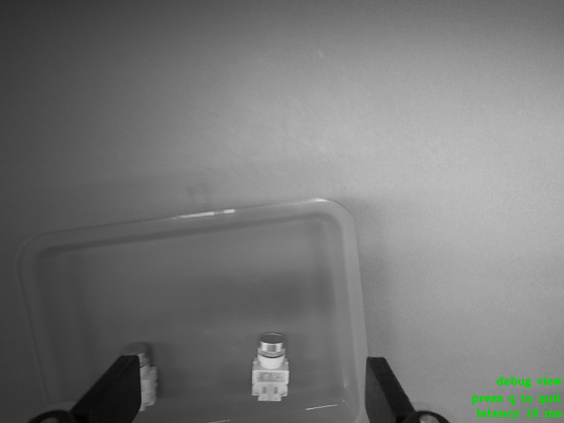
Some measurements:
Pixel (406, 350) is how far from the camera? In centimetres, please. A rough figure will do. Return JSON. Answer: {"result_cm": 42}
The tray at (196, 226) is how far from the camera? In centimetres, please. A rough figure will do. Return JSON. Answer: {"result_cm": 37}
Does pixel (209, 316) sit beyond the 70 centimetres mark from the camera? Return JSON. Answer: {"result": false}
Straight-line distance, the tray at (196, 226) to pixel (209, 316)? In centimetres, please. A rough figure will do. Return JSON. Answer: {"result_cm": 10}
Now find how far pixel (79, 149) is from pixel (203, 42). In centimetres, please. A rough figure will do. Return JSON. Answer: {"result_cm": 16}
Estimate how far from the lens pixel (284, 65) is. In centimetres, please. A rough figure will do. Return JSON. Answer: {"result_cm": 38}
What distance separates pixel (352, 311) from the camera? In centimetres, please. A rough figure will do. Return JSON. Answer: {"result_cm": 39}
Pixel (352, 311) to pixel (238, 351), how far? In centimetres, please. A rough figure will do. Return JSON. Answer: {"result_cm": 13}
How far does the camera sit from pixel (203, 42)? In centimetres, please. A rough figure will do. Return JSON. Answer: {"result_cm": 38}
